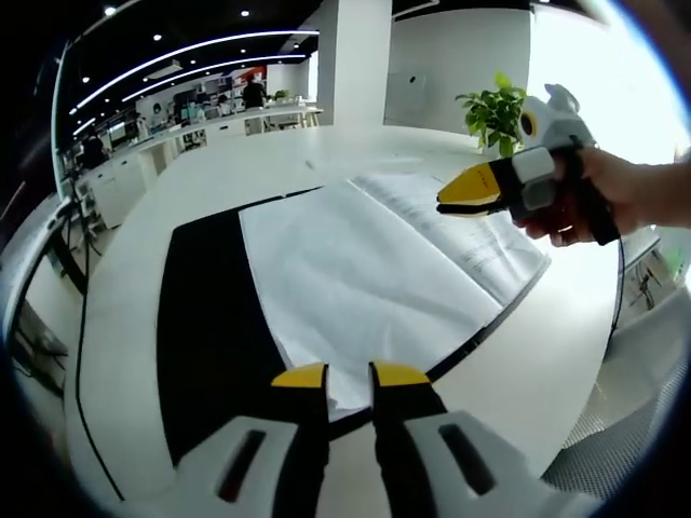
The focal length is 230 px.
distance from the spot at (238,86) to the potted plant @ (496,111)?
4987 millimeters

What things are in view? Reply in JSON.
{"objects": ["white table", "paper sheets", "black flat item", "green plant", "hand", "handheld gripper with yellow tips", "gripper jaws", "white pillar", "ceiling lights", "people in the background"]}

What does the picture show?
A wide-angle view of a white table in an office-like room, with paper sheets over a black flat item, a green plant, and a hand holding a gripper with yellow tips.

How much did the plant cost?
The photo can't show what the plant cost, so I can't tell.

